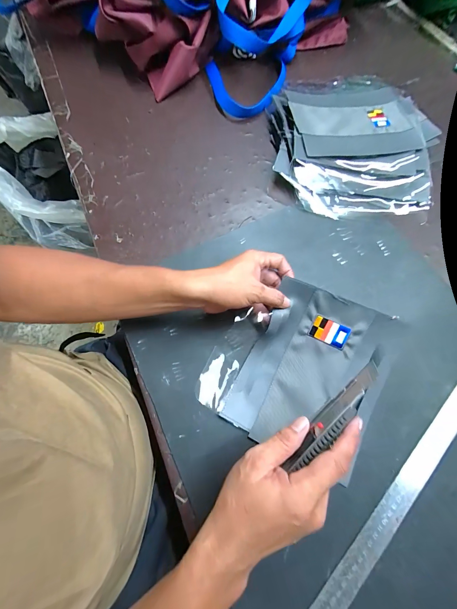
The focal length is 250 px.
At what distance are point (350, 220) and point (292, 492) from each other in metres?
0.415

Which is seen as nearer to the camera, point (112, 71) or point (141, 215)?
point (141, 215)

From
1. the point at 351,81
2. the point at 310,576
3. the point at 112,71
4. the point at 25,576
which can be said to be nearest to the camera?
the point at 25,576

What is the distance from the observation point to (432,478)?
31.3 cm

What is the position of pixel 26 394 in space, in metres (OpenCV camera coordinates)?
(-0.193, 0.086, 0.241)

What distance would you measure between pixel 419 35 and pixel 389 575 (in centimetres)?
108.8

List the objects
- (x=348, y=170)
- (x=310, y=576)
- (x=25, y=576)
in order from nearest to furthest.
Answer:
(x=25, y=576) < (x=310, y=576) < (x=348, y=170)

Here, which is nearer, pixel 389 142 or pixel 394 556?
pixel 394 556

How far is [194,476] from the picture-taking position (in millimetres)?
316

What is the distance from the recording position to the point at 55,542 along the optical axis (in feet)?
0.697

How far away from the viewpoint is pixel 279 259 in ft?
1.139

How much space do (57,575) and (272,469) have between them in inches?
7.89

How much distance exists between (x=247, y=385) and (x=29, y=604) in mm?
266

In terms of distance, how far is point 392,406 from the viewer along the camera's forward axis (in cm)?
33.2

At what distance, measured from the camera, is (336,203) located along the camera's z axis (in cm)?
44.7

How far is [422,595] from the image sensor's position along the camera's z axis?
10.83 inches

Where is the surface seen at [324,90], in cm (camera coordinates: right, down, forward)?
(20.4, -45.4, 53.4)

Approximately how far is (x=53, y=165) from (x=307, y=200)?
1021 mm

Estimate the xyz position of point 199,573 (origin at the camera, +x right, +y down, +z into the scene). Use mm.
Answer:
(-24, 221, 207)

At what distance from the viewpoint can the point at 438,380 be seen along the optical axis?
341mm

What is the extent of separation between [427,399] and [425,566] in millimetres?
181

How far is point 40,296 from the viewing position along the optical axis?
29.3 centimetres
